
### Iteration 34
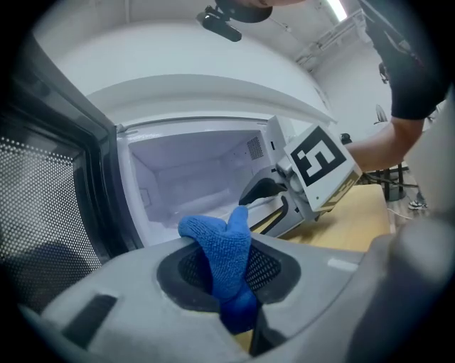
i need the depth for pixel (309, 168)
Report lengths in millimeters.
105 mm

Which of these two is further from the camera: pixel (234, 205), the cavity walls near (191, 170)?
the cavity walls near (191, 170)

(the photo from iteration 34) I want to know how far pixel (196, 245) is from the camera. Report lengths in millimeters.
72 mm

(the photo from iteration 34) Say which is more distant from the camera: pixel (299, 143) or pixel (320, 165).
pixel (299, 143)


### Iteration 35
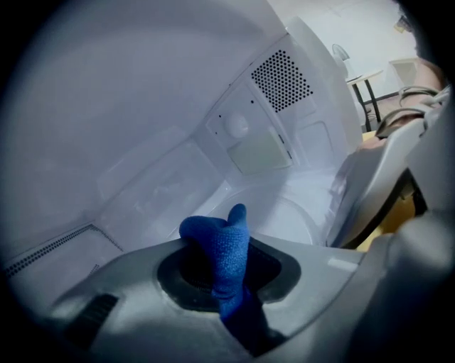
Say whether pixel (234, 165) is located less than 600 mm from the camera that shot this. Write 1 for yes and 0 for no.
1

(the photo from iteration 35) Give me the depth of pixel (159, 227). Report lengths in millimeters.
202 mm


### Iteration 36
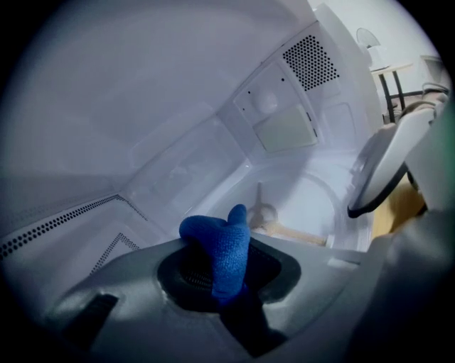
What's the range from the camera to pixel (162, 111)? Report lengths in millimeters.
121 mm

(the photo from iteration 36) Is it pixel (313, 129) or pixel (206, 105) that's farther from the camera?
pixel (206, 105)

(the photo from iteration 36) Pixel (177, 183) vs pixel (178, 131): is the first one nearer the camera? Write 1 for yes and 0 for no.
0

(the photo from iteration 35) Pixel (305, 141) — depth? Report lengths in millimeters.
114 mm

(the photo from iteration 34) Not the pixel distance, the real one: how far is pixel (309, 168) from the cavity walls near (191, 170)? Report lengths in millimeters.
409 mm

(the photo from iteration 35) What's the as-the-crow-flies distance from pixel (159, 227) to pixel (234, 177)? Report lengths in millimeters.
209 mm

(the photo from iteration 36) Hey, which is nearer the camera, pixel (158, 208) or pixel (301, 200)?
pixel (301, 200)

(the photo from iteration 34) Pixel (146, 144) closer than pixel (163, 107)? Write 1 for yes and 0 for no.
1

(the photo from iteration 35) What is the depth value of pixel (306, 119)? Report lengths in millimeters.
97 mm

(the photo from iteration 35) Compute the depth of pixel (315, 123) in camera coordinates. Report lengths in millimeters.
93 mm

